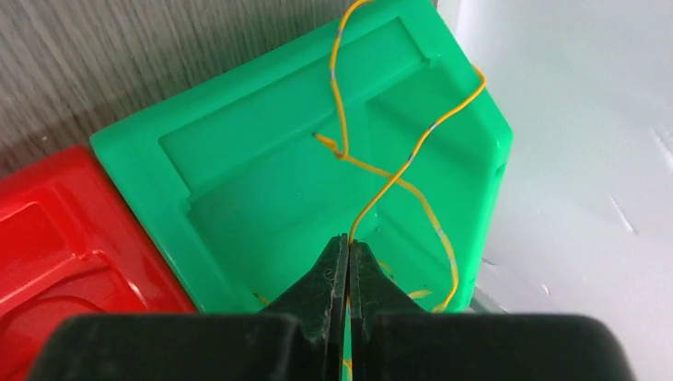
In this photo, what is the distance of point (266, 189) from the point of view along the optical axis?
188 mm

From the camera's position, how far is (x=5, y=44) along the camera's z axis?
11.1cm

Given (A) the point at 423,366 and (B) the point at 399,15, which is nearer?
(A) the point at 423,366

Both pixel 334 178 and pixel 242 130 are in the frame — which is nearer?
pixel 242 130

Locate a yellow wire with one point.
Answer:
[398, 175]

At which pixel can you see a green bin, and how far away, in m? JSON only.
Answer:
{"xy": [230, 172], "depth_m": 0.120}

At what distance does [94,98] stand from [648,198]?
237mm

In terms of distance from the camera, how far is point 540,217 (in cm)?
24.6

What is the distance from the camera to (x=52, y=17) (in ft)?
0.372

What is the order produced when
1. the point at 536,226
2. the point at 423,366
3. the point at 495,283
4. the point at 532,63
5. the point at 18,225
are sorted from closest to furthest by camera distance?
the point at 423,366 < the point at 18,225 < the point at 532,63 < the point at 536,226 < the point at 495,283

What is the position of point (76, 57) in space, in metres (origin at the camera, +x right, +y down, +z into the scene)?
(-0.077, -0.039, 0.122)

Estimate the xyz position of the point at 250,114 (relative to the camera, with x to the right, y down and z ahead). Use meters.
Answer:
(-0.025, -0.023, 0.121)

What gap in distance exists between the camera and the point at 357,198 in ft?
0.751

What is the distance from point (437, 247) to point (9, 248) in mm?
184

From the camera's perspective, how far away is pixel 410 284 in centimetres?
24.1

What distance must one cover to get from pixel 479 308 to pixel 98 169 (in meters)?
0.304

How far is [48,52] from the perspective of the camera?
117 mm

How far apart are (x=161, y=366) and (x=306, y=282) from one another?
6.6 centimetres

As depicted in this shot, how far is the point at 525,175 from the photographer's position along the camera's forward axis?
0.242m
